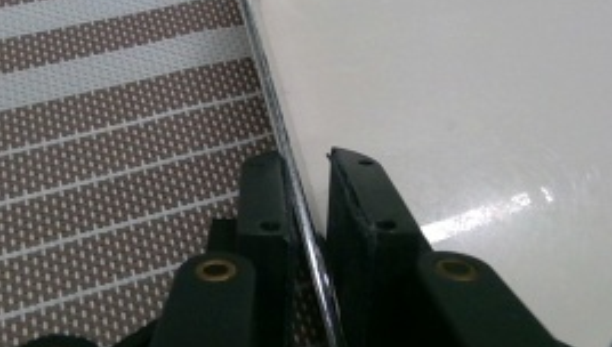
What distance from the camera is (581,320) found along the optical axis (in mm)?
103

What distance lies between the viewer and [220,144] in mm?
121

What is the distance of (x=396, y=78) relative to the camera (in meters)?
0.14

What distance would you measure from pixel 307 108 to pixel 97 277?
65 mm

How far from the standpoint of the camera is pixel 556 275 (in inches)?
4.20

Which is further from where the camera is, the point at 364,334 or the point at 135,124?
the point at 135,124

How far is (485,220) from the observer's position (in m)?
0.11

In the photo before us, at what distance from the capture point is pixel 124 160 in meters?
0.12

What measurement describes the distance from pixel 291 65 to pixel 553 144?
73 millimetres

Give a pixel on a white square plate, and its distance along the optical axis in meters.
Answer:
[503, 85], 0.143 meters

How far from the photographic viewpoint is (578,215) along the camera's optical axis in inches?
5.11

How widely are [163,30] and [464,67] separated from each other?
8.5 cm

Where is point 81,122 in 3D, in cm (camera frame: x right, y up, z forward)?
(-5.6, 1.3, 11.7)

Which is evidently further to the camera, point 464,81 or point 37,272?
point 464,81

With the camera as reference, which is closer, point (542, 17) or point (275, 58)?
point (275, 58)

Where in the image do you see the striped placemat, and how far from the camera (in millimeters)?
(1, 97), 116 millimeters

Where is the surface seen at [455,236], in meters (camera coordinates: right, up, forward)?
(0.031, -0.013, 0.107)

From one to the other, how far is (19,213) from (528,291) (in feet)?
0.36

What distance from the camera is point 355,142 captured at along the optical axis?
0.12 m
